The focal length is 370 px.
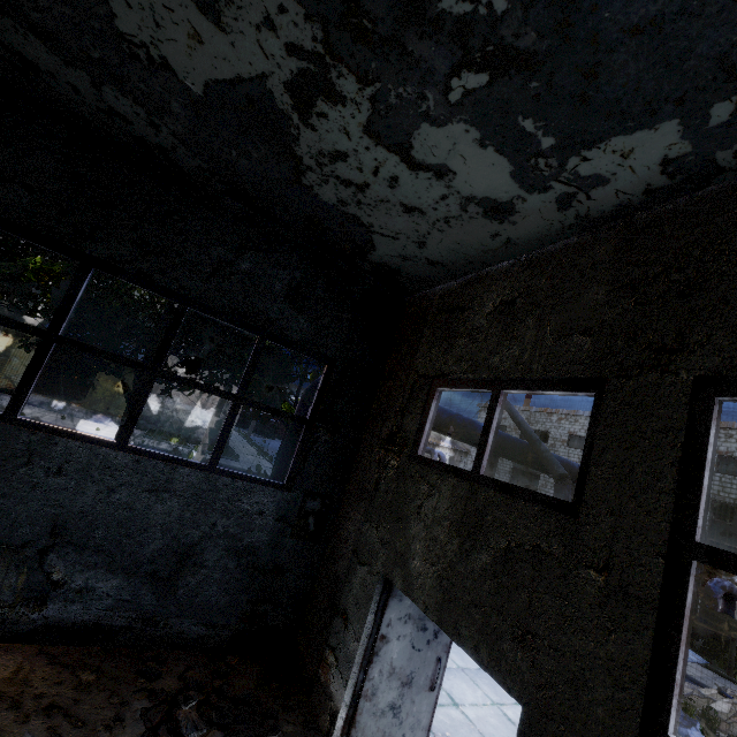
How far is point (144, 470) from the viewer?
546 cm

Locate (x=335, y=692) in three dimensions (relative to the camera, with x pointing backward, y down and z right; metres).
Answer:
(-5.04, 4.44, -0.45)

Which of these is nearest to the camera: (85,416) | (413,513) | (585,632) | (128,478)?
(585,632)

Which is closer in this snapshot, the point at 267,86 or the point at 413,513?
the point at 267,86

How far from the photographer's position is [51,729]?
3.87 m

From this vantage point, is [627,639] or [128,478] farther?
[128,478]

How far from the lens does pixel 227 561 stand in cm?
594

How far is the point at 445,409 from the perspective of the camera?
9.17 m

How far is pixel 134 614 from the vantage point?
5348mm

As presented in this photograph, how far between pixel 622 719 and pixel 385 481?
3.74 metres

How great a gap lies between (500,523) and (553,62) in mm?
4044

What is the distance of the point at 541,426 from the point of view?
31188 mm

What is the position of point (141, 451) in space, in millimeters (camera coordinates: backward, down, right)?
(-5480, 1242, -3382)

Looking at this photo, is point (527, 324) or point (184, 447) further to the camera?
point (184, 447)

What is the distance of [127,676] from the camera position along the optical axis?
4832 millimetres

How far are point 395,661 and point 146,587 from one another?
374 centimetres

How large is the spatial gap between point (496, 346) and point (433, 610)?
3251 mm

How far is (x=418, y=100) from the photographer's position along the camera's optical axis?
11.1 ft

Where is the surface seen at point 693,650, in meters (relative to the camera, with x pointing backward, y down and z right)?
(-15.49, 11.84, 13.68)

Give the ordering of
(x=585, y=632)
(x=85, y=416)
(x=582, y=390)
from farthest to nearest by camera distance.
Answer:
1. (x=85, y=416)
2. (x=582, y=390)
3. (x=585, y=632)

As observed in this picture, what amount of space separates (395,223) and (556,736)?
5578 millimetres

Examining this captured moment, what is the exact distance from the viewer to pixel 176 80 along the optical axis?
4.06 meters

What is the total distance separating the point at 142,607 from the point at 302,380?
322 inches
